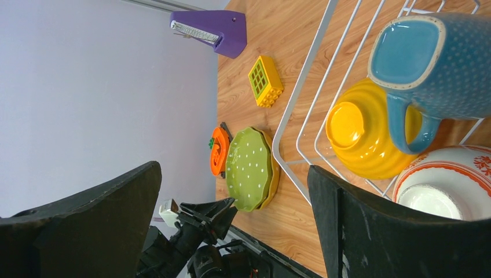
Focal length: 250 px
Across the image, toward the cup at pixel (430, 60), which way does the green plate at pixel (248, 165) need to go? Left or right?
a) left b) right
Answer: b)
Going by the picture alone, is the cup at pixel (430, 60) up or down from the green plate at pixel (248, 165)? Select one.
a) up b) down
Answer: a)
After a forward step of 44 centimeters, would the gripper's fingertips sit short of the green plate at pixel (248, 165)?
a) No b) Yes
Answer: a)
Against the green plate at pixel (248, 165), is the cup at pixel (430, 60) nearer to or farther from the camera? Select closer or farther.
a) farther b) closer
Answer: b)
